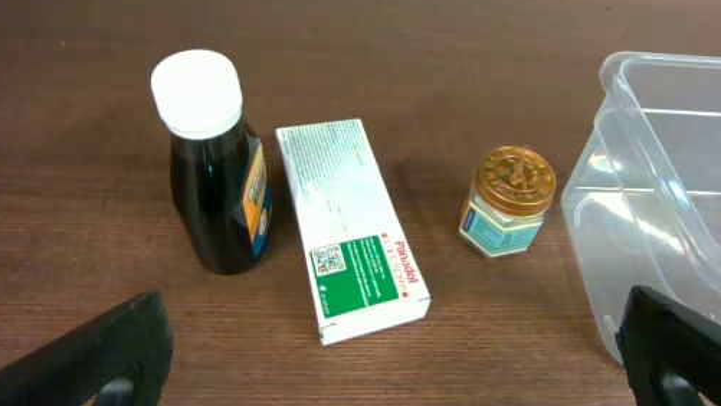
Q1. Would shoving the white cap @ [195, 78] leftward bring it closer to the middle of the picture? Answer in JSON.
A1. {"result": "no"}

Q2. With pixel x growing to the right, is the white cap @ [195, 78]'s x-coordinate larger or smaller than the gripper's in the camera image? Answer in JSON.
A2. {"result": "smaller"}

